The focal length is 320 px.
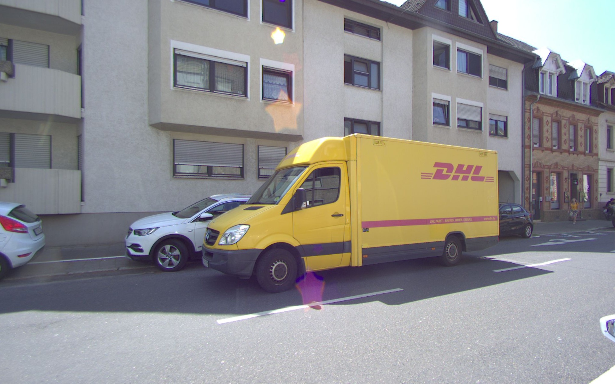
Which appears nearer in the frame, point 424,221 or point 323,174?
point 424,221

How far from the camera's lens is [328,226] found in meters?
5.60

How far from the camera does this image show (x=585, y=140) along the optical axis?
23619 mm

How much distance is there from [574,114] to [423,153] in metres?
23.3

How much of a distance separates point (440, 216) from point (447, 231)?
0.43 m

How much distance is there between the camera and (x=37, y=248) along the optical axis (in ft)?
21.7

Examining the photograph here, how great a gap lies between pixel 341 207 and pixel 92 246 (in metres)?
8.06

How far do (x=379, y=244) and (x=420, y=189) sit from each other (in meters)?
1.57

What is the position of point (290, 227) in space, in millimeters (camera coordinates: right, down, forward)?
(-323, 534, 5286)

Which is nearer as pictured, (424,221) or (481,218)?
(424,221)

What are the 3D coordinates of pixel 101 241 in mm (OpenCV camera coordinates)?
(-6497, 1411, 9823)

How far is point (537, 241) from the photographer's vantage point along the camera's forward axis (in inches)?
433

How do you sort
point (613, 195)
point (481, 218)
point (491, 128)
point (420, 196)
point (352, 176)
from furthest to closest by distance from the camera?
point (613, 195) → point (491, 128) → point (481, 218) → point (420, 196) → point (352, 176)

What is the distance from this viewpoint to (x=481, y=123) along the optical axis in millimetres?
17148

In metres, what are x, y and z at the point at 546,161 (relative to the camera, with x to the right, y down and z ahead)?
(15.73, -2.11, 20.95)

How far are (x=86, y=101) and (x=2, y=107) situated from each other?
6.31 ft

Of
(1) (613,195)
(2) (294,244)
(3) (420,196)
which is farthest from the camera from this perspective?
(1) (613,195)

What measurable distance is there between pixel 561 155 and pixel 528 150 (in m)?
3.94

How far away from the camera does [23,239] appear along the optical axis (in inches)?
239

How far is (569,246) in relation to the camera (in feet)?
31.9

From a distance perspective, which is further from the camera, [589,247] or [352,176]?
[589,247]

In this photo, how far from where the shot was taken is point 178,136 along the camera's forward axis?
10.8 meters

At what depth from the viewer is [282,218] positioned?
5199mm
